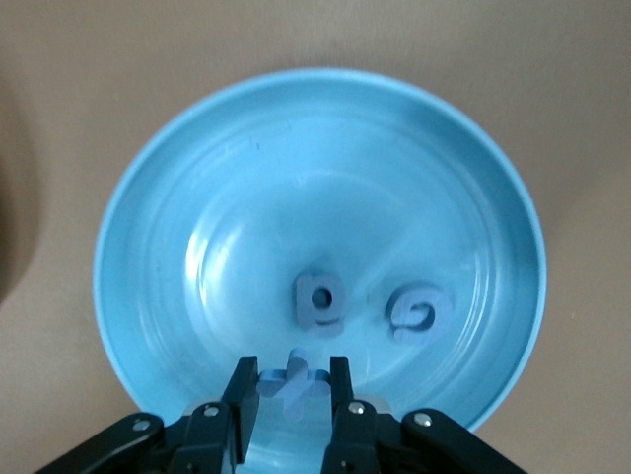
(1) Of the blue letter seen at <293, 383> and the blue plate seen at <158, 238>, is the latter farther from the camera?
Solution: Yes.
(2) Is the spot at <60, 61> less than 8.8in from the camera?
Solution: Yes.
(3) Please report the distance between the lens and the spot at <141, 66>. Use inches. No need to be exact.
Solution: Maybe 7in.
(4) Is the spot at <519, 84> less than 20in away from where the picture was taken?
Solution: Yes.
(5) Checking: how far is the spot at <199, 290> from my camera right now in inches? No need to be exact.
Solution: Estimated at 7in.
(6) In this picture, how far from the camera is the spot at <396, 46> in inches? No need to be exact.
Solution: Maybe 7in.
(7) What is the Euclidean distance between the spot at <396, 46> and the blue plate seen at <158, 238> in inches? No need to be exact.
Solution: That's roughly 5in.
